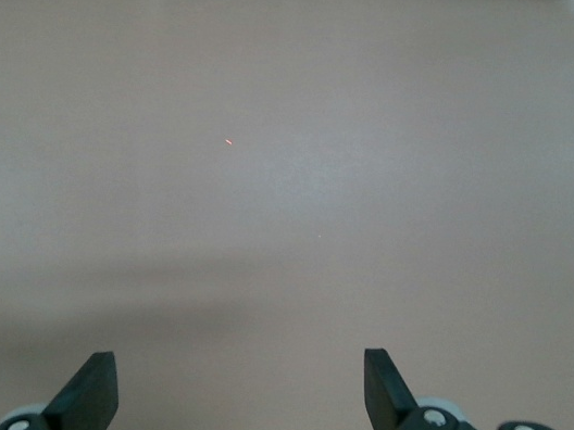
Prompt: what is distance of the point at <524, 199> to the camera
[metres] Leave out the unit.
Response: 0.659

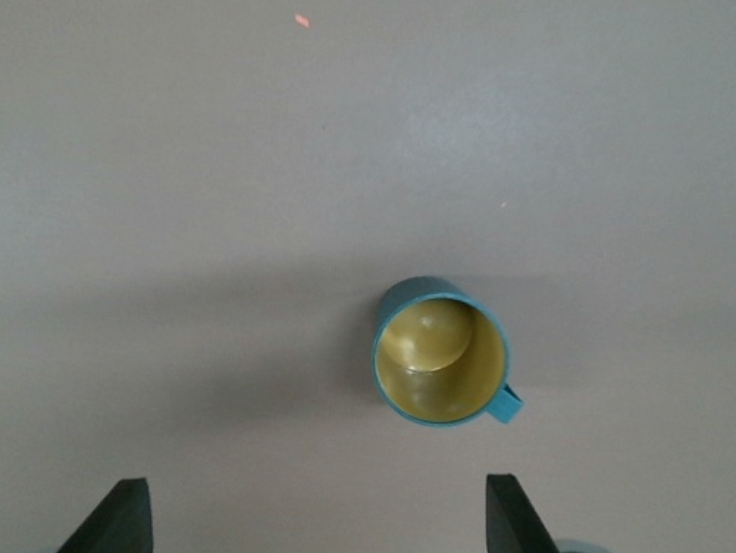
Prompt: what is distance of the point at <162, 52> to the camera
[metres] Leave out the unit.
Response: 0.405

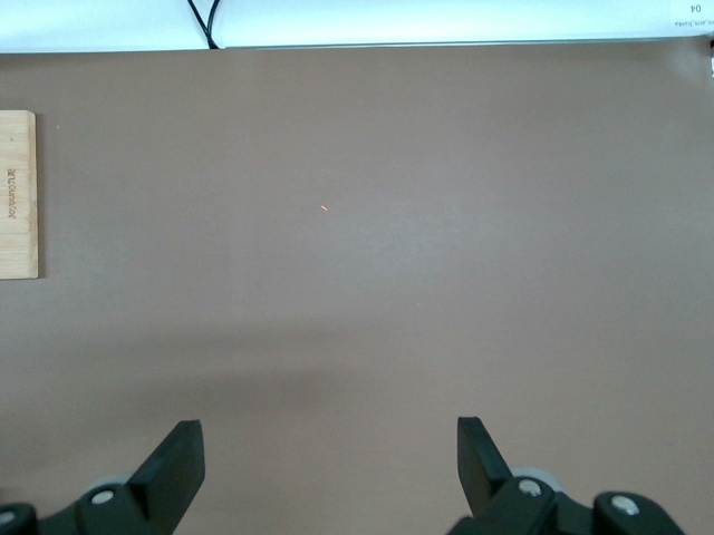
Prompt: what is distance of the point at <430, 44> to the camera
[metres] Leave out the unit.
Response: 0.639

